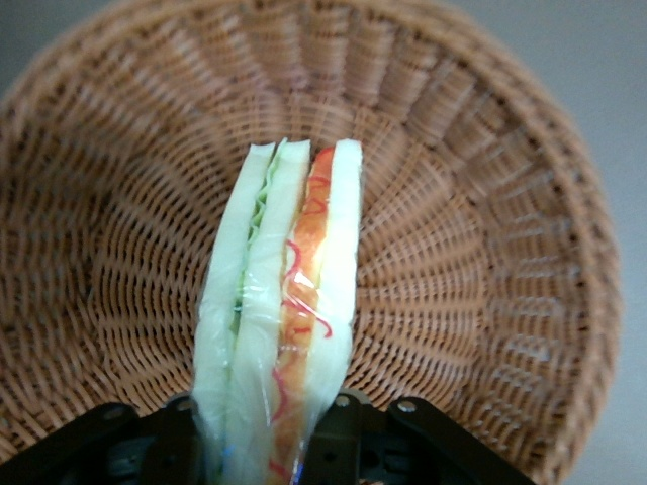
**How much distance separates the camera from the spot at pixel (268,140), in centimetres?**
Around 19.9 cm

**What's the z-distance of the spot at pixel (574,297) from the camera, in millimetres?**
Around 170 mm

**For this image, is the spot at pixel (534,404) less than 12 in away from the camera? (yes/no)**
Yes

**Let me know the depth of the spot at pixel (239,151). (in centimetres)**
Around 20.0 cm

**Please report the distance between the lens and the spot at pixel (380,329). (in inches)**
Around 8.2 in

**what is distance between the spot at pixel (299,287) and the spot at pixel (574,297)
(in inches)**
Around 4.9 in

